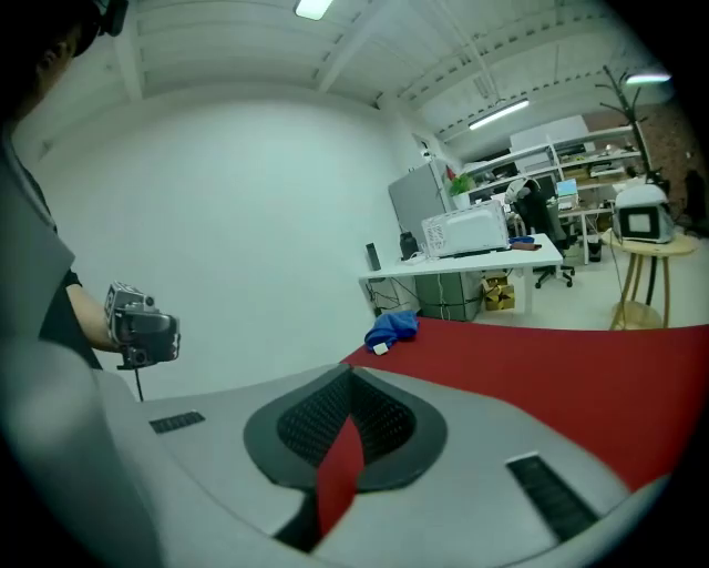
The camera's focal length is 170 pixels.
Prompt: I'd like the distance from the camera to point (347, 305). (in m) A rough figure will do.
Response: ~1.3 m

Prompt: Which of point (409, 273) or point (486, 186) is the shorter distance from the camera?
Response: point (409, 273)

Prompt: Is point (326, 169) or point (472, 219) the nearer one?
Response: point (472, 219)

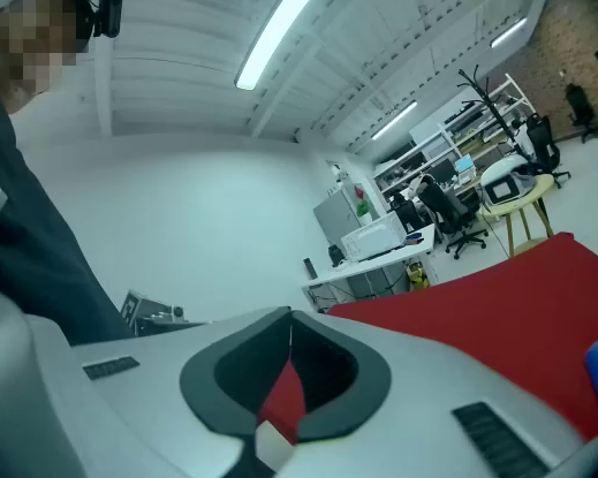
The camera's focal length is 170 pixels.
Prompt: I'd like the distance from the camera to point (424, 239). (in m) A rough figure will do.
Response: ~1.1 m

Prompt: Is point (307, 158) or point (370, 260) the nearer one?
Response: point (370, 260)

